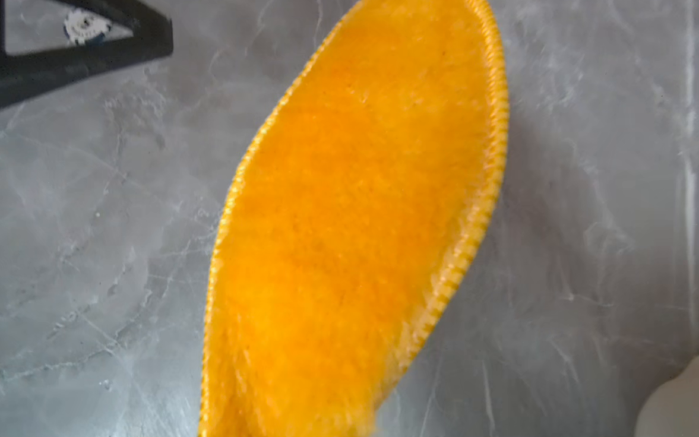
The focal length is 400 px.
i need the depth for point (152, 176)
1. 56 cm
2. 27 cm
2. 27 cm
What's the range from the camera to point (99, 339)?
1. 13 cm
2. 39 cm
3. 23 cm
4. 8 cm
3. 23 cm
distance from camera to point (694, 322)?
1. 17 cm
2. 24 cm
2. 24 cm
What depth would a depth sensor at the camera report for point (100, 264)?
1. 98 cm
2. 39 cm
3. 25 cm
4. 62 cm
3. 25 cm
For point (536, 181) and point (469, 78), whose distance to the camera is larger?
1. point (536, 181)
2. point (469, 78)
1. point (536, 181)
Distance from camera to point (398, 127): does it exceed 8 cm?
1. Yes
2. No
1. Yes
